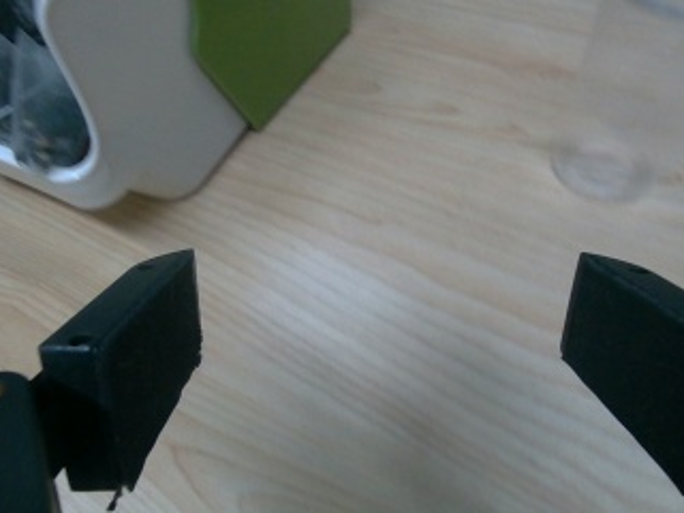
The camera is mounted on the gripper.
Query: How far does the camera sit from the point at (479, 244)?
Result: ~21.3 centimetres
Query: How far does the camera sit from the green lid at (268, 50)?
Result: ~24.1 centimetres
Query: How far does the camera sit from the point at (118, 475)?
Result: ~6.6 centimetres
